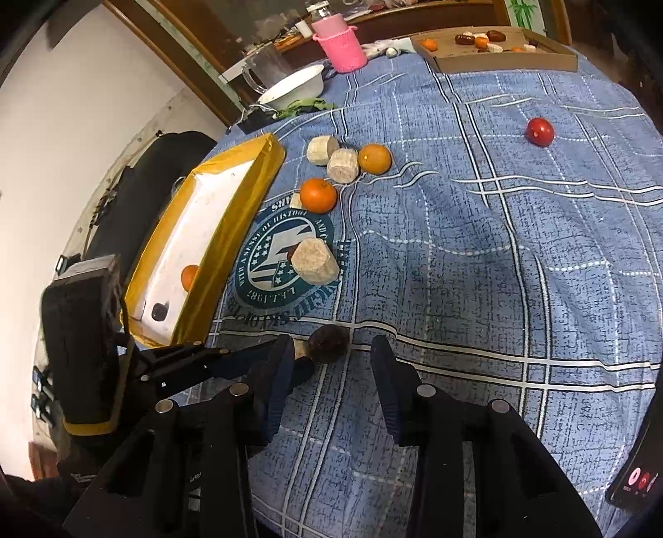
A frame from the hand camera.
<question>The white bowl at (x=305, y=82) stays put; to reach it, must the tan chunk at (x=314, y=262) move farther from the camera or closer to it?</question>
<answer>farther</answer>
<question>To get to the white bowl at (x=305, y=82), what vertical direction in the photo does the tan chunk need to move in?</question>
<answer>up</answer>
<question>In terms of width, is the tan chunk smaller than 4.2 centimeters? (Y/N)</question>
<answer>Y</answer>
